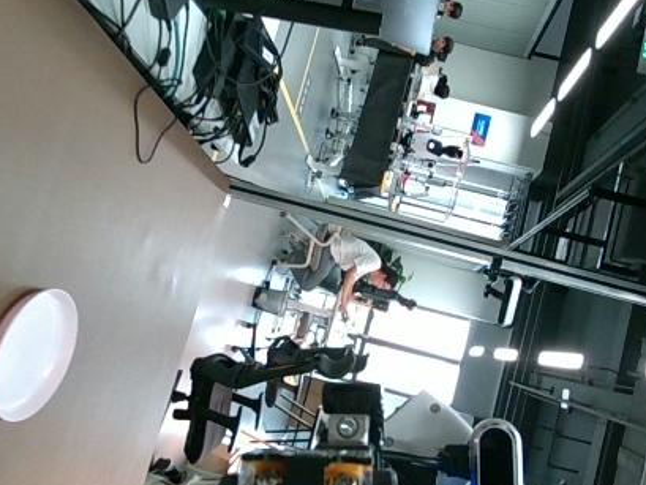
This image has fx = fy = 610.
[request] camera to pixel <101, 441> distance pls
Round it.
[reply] 119 cm
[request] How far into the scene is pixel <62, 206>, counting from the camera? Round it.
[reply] 85 cm
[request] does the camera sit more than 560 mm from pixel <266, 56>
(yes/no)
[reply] yes
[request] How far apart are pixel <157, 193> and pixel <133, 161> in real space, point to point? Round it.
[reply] 13 cm
